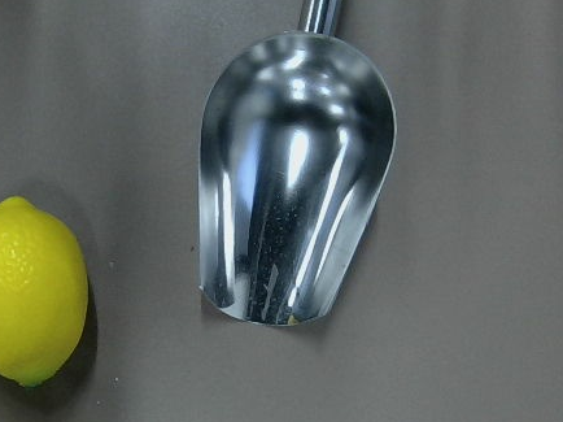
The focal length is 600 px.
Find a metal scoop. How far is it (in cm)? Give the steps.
Location: (299, 121)
Opposite edges: (290, 323), (303, 9)
Size in pixels = sqrt((303 - 290)^2 + (323 - 9)^2) = 314 px
Actual size ≈ 16.0 cm
Depth = focal length * actual size / size in pixels = 600 * 16.0 / 314 = 30.6 cm
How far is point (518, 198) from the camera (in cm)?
33.6
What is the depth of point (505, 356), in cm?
33.3
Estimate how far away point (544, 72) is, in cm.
33.9
